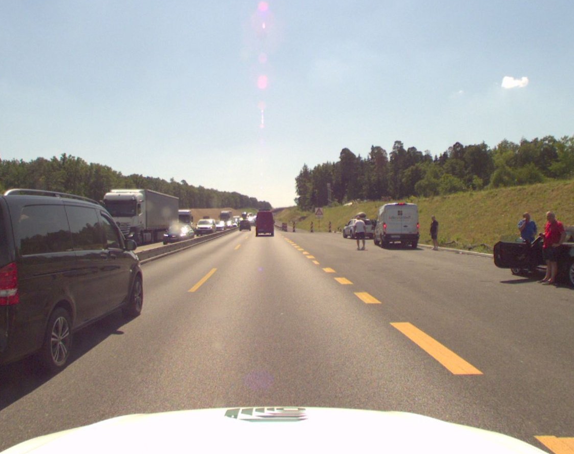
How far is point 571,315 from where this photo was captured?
8.38 metres

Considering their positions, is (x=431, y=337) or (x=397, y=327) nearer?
(x=431, y=337)

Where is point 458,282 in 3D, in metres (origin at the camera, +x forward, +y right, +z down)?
(12.68, 4.20, 1.36)

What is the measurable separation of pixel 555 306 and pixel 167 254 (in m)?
17.8

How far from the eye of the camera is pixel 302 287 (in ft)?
39.1

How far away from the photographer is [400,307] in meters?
8.96

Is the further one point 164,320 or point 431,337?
point 164,320

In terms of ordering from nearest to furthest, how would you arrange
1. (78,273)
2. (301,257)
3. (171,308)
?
1. (78,273)
2. (171,308)
3. (301,257)

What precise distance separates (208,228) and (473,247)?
3530 centimetres

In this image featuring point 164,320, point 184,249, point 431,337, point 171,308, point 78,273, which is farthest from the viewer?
point 184,249

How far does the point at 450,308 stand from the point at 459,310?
29 cm

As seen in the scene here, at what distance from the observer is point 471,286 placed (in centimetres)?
1200

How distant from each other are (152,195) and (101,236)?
1224 inches

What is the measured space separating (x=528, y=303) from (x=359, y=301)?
3.07 m

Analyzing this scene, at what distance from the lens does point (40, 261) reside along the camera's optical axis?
15.5 feet

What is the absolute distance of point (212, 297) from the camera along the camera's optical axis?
10368 mm

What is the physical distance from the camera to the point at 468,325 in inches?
295

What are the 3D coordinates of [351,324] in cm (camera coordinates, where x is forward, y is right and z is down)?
(750, 92, 143)

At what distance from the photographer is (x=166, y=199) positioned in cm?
4172

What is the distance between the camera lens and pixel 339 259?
20892mm

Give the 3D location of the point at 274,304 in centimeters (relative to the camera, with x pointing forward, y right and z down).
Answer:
(947, -27, 145)

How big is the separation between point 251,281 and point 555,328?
782cm

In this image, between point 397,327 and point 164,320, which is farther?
point 164,320
